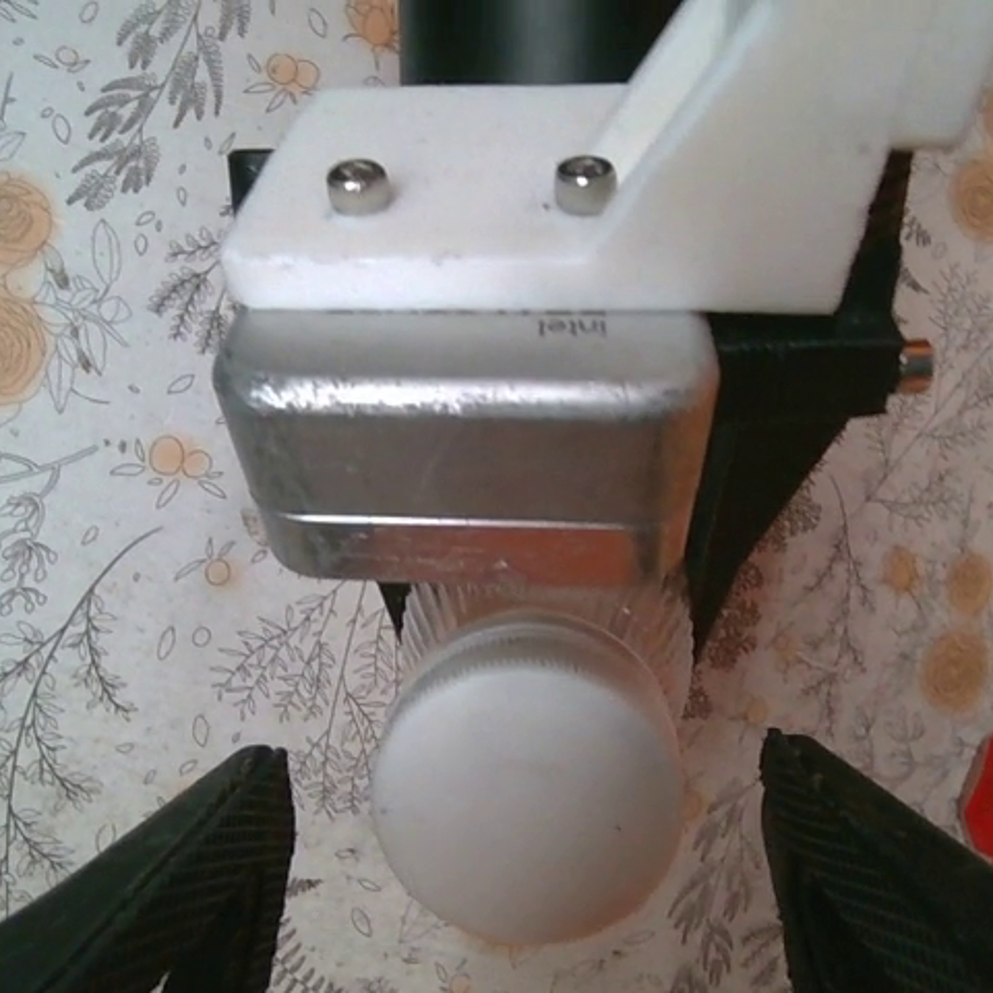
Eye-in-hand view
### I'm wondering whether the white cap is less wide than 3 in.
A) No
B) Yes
B) Yes

